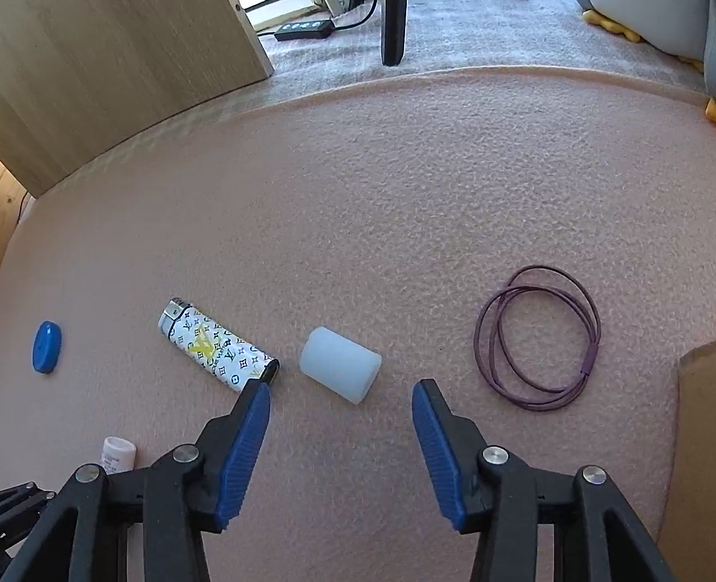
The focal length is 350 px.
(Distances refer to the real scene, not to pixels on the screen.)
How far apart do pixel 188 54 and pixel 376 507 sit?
35.8 cm

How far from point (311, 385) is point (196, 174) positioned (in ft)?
0.61

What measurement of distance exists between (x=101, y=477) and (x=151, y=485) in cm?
1.5

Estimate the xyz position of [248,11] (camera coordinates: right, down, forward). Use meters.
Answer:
(-0.129, -0.347, 0.311)

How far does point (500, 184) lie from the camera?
154 mm

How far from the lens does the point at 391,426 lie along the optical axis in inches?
5.12

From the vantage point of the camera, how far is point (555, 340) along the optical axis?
0.401ft

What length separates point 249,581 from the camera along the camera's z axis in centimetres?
11.7

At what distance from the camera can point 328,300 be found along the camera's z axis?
15.9cm

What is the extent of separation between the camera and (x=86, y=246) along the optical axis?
0.26 metres

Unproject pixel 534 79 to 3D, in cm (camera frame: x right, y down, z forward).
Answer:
(11.4, -13.4, 17.2)

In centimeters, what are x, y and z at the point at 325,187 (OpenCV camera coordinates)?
(-1.8, -5.7, 18.5)

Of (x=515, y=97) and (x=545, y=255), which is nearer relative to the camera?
(x=545, y=255)

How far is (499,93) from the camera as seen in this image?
17.6 centimetres

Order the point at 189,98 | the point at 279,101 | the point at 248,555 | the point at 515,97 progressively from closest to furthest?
the point at 248,555
the point at 515,97
the point at 279,101
the point at 189,98

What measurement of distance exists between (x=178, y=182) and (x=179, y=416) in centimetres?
17.8

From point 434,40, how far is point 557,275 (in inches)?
8.23

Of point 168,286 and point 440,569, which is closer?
point 440,569

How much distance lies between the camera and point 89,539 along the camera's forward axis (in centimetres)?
4.0

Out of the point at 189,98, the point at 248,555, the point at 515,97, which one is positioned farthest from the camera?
the point at 189,98

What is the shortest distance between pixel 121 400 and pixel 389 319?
17.7cm

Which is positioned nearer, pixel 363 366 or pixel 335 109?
pixel 363 366

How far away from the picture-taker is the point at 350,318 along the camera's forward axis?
0.500 feet
